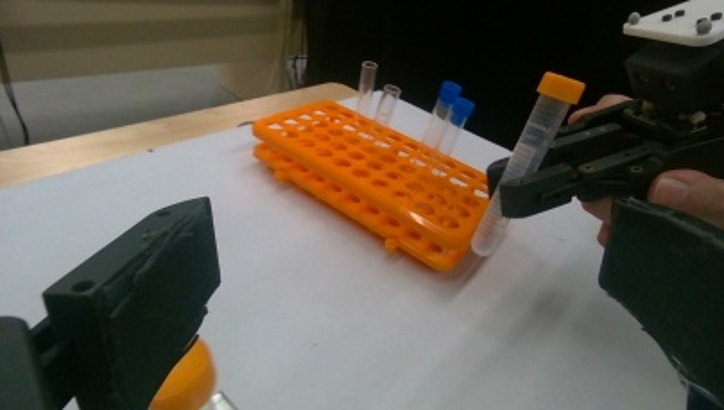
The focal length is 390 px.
[request] Tell me how far into the scene the orange rack located at [373, 172] sits, measured from the camera. Use a full sentence.
[reply] The camera is separated from the orange rack located at [373, 172] by 35.5 cm.
[request] At what distance from the camera does point [194, 13] appear? Use a full sentence.
[reply] The distance between the lens and point [194, 13] is 149.8 cm.
[request] the depth at the tabletop located at [346, 319]? Use a full sentence.
[reply] The distance from the camera to the tabletop located at [346, 319] is 28.0 cm.
[request] I'd like the distance from the camera to point [181, 190]. Use a full sentence.
[reply] From where the picture was taken, point [181, 190] is about 36.7 cm away.
[request] Can you see whether point [429, 162] or point [669, 162] is farther from the camera? Use a full sentence.
[reply] From the camera's viewpoint, the farther of point [429, 162] and point [669, 162] is point [429, 162].
[request] Depth estimate for point [665, 81], please. Use a full sentence.
[reply] Measured from the camera, point [665, 81] is 20.3 cm away.
[request] Can you tell me which is farther away, point [551, 285] or point [172, 237]? Use a full sentence.
[reply] As for point [551, 285] and point [172, 237], the farther away is point [551, 285].
[request] Give me the direct distance from the tabletop located at [346, 319] to the orange rack located at [373, 172]. Use a full sentence.
[reply] A straight line from the tabletop located at [346, 319] to the orange rack located at [373, 172] would be 13.6 cm long.
